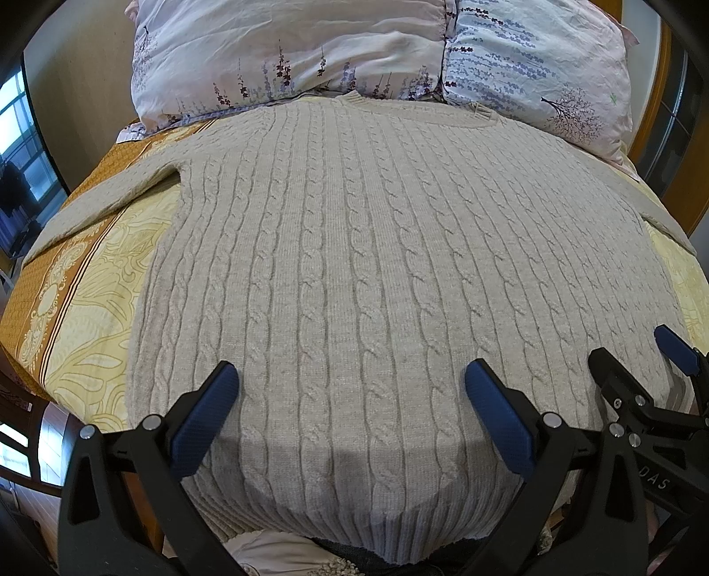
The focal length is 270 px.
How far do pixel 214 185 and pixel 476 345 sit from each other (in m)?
0.204

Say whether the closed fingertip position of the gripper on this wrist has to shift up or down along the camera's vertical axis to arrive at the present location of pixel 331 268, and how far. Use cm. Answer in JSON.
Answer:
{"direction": "up", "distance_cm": 4.5}

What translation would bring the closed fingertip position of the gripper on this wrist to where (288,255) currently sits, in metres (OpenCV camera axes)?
(-0.034, -0.052, 0.010)

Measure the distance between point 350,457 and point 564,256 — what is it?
0.177 m

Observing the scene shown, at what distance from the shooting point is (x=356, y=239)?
14.7 centimetres

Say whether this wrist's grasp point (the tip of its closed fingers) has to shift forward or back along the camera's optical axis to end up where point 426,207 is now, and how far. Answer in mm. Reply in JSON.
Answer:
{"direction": "forward", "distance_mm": 34}

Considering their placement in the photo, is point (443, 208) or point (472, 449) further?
point (443, 208)

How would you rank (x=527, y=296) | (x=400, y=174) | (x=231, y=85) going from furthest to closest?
(x=231, y=85), (x=400, y=174), (x=527, y=296)

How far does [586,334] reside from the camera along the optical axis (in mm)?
112

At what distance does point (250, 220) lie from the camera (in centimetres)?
15.7

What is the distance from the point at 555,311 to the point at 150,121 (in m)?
0.575

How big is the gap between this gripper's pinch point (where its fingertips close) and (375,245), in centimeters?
6.1

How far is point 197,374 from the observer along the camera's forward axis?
103 mm

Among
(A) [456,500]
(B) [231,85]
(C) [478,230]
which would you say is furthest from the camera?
(B) [231,85]

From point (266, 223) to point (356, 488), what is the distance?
14.5 centimetres

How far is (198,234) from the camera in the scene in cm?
15.0

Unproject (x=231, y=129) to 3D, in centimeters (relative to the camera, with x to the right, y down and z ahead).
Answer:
(-14.3, -18.7, 25.5)

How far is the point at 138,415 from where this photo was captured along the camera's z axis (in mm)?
85

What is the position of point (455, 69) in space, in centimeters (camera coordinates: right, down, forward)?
(14.8, -32.0, 27.9)

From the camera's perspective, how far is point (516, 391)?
0.077 m

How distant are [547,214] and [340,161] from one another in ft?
0.564

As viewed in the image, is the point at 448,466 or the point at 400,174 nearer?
the point at 448,466

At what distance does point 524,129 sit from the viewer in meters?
0.277

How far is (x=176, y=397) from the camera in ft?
0.311

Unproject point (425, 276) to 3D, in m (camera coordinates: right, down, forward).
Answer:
(0.036, -0.006, 0.133)

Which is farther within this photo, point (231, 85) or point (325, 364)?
point (231, 85)

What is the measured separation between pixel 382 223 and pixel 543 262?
0.106 m
